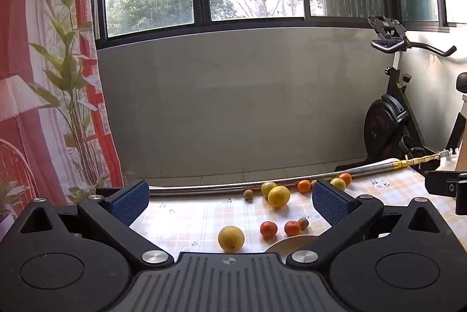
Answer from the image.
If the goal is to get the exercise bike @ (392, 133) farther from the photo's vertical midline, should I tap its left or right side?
left
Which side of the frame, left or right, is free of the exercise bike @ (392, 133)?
left
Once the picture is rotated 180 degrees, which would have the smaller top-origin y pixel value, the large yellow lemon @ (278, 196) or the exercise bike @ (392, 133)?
the large yellow lemon
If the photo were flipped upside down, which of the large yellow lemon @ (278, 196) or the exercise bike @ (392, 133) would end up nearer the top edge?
the large yellow lemon
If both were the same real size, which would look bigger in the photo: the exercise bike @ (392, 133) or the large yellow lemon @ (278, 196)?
the large yellow lemon
